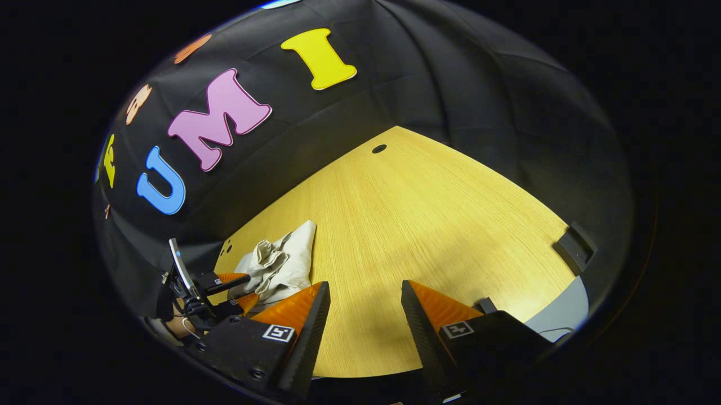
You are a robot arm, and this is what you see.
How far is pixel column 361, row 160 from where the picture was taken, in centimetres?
61.4 cm
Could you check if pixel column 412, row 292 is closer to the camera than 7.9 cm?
Nope
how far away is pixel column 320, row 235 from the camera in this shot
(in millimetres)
426 mm
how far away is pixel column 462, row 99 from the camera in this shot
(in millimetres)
457 mm
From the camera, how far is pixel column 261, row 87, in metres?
0.413 m
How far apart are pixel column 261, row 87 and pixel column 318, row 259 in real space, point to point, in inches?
25.2 in
